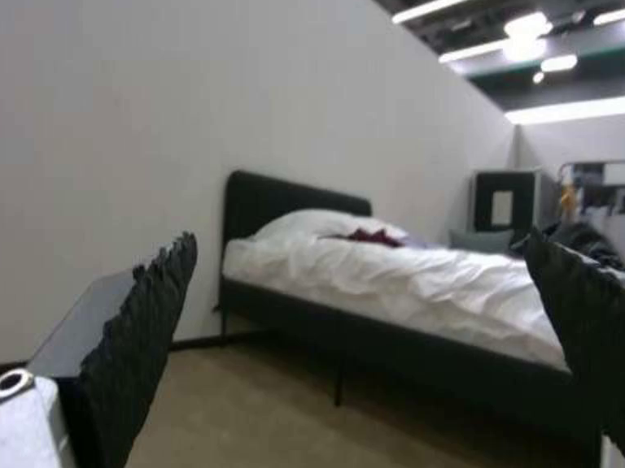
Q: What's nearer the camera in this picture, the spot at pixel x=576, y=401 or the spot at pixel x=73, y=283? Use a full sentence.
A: When the spot at pixel x=576, y=401 and the spot at pixel x=73, y=283 are compared by distance to the camera, the closer is the spot at pixel x=576, y=401.
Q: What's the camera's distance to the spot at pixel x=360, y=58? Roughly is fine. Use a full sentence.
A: Relative to the camera, the spot at pixel x=360, y=58 sits at a depth of 3.4 m.
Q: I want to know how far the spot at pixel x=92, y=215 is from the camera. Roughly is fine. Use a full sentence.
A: Relative to the camera, the spot at pixel x=92, y=215 sits at a depth of 2.0 m.
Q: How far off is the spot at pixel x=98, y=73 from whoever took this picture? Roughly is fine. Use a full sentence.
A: In camera coordinates, the spot at pixel x=98, y=73 has a depth of 2.0 m.
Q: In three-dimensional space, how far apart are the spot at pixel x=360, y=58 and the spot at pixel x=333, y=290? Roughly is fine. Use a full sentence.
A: The distance separating the spot at pixel x=360, y=58 and the spot at pixel x=333, y=290 is roughly 2.1 m.
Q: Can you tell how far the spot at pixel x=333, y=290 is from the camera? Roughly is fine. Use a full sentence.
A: The image puts the spot at pixel x=333, y=290 at a depth of 1.8 m.
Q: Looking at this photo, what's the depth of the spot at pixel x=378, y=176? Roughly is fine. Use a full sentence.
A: Looking through the camera, the spot at pixel x=378, y=176 is about 3.7 m away.
